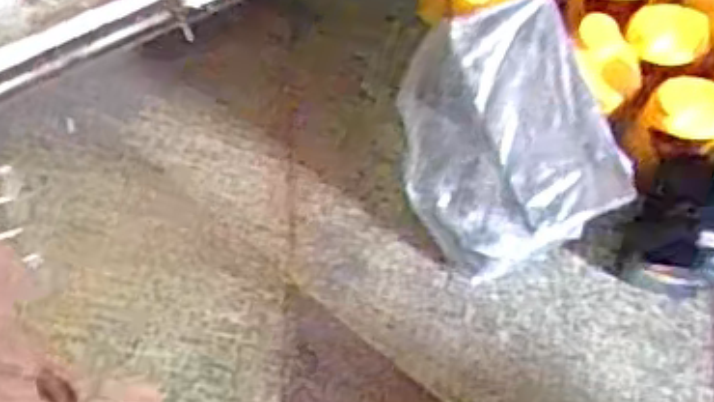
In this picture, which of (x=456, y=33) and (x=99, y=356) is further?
(x=99, y=356)

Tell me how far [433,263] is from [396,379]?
16.0 centimetres

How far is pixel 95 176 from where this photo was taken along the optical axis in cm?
146.4

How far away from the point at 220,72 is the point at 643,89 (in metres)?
0.541

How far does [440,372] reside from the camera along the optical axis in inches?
56.92

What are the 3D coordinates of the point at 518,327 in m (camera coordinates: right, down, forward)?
(0.213, 0.167, 1.450)

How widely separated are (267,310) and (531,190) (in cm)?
40.9

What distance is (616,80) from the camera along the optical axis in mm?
1290

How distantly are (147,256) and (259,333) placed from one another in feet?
0.587

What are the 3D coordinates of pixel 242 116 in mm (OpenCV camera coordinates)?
(-150, -110, 1460)

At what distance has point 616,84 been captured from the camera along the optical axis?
1.292 meters

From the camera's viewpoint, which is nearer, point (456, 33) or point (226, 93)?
point (456, 33)

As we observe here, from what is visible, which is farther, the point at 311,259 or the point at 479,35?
the point at 311,259

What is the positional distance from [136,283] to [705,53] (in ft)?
2.512

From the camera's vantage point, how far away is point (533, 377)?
4.716 ft

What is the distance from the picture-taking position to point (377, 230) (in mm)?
1450

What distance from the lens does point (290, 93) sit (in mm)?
1453

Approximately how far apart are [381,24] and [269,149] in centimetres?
21.8

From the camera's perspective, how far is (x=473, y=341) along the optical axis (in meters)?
1.450

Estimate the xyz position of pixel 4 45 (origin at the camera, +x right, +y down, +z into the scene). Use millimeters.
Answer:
(-415, -183, 1329)

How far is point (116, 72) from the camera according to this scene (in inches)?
57.64
